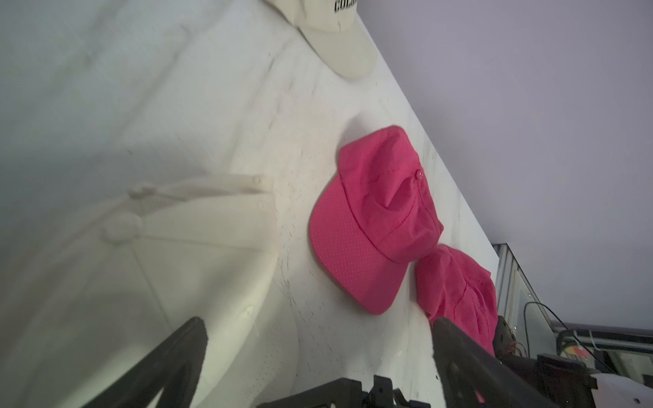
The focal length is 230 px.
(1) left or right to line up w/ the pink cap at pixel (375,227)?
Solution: right
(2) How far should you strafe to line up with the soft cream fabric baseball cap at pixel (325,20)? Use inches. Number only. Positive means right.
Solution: +0.3
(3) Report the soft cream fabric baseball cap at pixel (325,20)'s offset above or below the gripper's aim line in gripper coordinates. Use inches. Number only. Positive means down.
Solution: -6.6
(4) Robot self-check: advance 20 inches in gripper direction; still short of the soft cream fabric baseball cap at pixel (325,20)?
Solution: No
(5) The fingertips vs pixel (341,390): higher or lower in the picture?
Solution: Higher
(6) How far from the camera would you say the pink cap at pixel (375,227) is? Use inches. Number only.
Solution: 11.9
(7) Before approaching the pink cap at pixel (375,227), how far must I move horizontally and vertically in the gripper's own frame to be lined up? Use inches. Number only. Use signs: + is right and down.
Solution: +2.8, +3.1
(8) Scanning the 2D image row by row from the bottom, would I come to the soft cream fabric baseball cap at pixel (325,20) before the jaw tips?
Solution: No
